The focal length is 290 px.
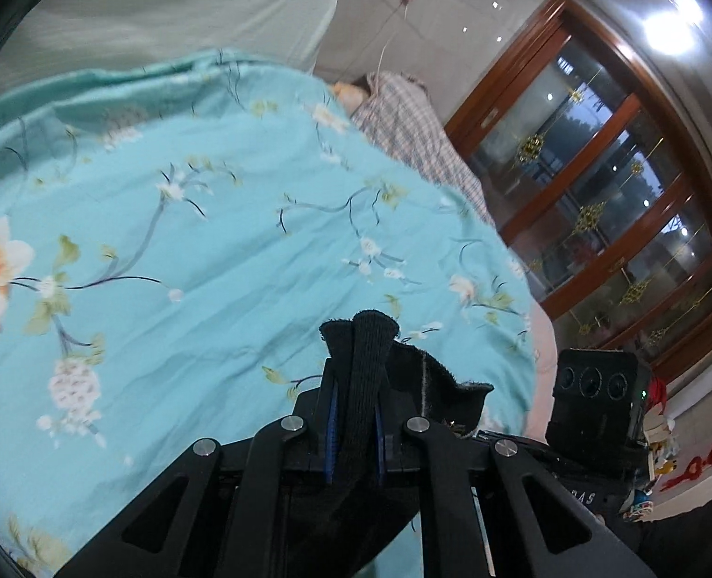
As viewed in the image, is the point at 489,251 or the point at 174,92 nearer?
the point at 174,92

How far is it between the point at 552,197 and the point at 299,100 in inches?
69.75

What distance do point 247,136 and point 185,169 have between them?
0.119 metres

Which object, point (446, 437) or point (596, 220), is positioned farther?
point (596, 220)

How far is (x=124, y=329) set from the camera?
14.9 cm

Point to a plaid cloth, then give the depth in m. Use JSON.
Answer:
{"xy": [407, 116], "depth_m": 1.140}

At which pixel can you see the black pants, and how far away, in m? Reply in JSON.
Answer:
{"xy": [365, 354], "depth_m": 0.101}

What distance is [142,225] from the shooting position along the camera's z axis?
0.186 metres

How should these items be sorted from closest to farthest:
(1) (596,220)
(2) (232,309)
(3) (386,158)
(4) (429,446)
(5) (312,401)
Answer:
(4) (429,446)
(5) (312,401)
(2) (232,309)
(3) (386,158)
(1) (596,220)

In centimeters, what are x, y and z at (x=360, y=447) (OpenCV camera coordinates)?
(0.2, 5.5, 9.0)

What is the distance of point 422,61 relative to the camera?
1139 mm

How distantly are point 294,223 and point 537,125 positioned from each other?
6.714ft

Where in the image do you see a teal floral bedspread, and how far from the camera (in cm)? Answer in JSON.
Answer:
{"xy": [197, 260], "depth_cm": 20.2}

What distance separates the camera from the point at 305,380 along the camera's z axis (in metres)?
0.202

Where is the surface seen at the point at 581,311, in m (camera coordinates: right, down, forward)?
(1.728, 0.158, 1.713)

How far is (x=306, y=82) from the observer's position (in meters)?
0.468

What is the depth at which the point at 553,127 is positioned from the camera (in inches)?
54.37

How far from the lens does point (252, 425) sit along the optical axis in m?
0.161

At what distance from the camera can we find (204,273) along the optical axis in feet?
0.659

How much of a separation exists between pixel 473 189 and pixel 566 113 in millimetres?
1082
